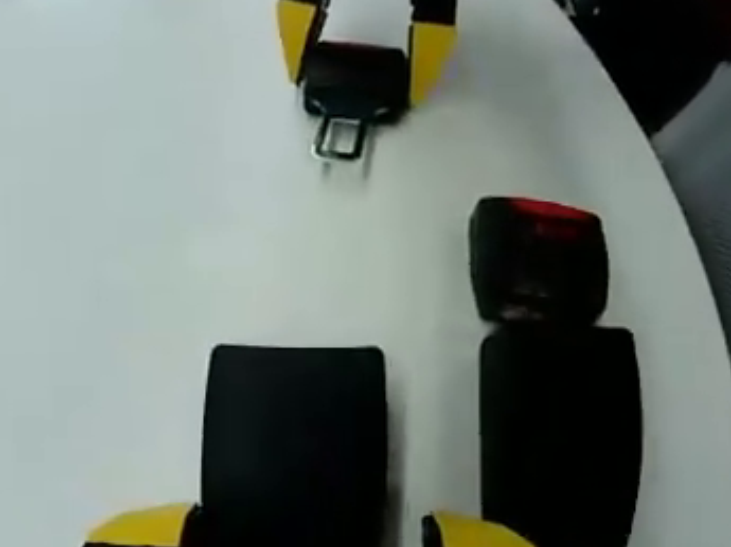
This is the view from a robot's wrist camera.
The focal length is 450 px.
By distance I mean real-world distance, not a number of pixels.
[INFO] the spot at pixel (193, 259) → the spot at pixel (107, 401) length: 66 mm
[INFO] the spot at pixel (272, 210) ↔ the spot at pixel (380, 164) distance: 56 mm
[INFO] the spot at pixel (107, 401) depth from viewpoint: 139 mm
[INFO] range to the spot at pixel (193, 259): 172 mm
